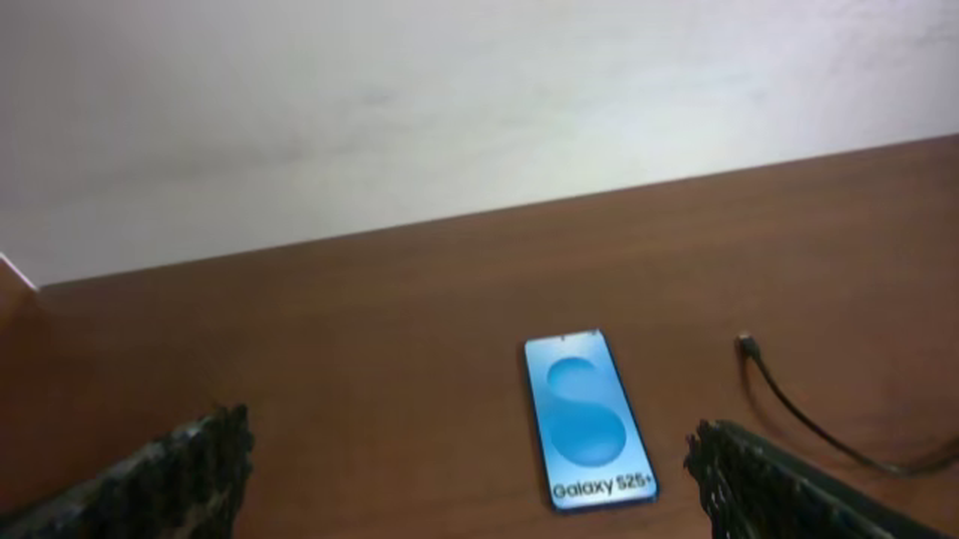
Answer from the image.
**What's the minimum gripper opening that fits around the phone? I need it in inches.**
2.9 in

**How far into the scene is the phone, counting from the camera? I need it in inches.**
13.8 in

